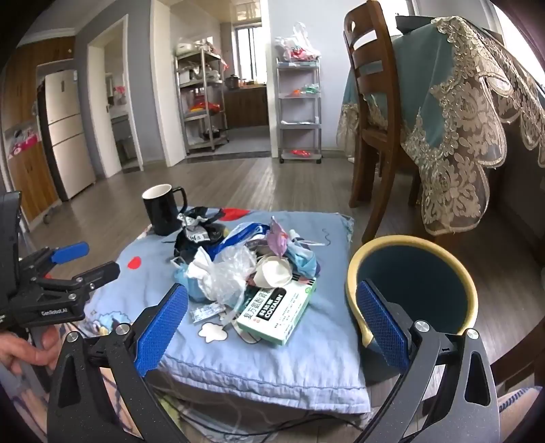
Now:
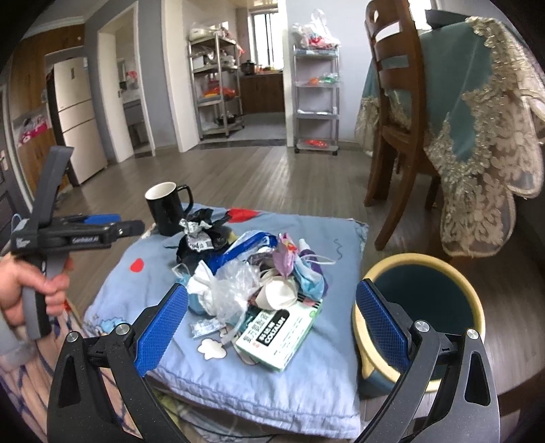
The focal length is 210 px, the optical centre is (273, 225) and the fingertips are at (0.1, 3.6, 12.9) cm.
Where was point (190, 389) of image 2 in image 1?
[192, 373]
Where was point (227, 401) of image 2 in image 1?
[231, 381]
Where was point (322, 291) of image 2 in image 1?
[314, 269]
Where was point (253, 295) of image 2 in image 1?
[250, 275]
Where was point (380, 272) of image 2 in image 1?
[367, 253]
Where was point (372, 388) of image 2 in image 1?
[374, 355]
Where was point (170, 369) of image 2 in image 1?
[172, 354]
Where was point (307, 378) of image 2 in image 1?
[309, 351]
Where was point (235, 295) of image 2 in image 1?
[234, 275]
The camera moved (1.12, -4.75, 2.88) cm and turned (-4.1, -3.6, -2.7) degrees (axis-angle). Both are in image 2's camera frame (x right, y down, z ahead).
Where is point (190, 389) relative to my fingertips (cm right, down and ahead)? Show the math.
Same point in image 1: (192, 373)
Lens distortion: too large to triangulate
Estimated depth ≈ 20.5 cm
Right of the camera ≈ -11.4 cm
Down from the camera ≈ 22.5 cm
From the fingertips = (right, down, depth) − fingertips = (-11.4, 22.5, 20.5) − (0.1, 3.6, 12.9) = (-11.5, 18.9, 7.6) cm
Between the fingers? no
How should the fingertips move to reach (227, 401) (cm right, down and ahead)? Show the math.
Same point in image 1: (231, 381)
Lens distortion: too large to triangulate
Estimated depth ≈ 19.5 cm
Right of the camera ≈ -5.9 cm
Down from the camera ≈ 22.7 cm
From the fingertips = (right, down, depth) − fingertips = (-5.9, 22.7, 19.5) − (0.1, 3.6, 12.9) = (-6.0, 19.1, 6.6) cm
Between the fingers? no
